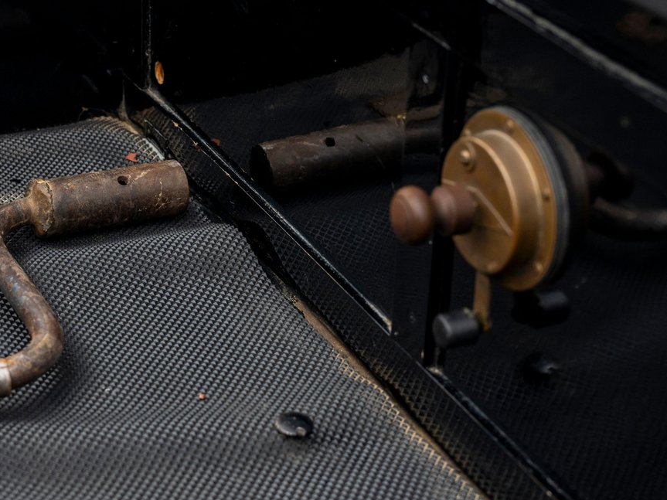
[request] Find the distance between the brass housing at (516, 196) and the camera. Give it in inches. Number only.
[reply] 41.5
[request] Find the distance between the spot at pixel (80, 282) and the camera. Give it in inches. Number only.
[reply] 54.9
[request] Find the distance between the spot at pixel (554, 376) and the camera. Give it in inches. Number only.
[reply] 43.3
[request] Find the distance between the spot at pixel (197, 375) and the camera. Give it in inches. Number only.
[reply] 51.4
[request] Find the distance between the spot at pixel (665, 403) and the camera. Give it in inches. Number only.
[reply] 40.6
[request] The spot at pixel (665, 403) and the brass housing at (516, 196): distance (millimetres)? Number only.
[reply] 143
